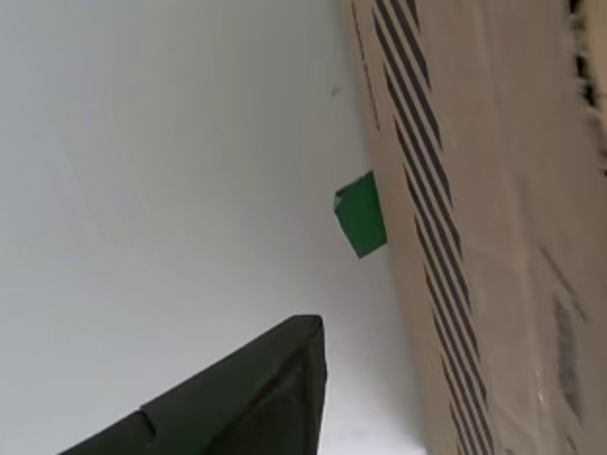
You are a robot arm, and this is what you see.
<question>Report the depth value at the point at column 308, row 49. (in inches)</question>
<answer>10</answer>
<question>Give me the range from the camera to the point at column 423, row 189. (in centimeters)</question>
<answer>21</answer>
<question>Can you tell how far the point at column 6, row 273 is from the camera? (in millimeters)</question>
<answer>253</answer>
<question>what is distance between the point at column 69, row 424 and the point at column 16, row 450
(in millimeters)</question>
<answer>17</answer>
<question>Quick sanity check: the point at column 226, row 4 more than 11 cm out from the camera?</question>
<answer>Yes.</answer>
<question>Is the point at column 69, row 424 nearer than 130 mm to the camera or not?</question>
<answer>No.</answer>
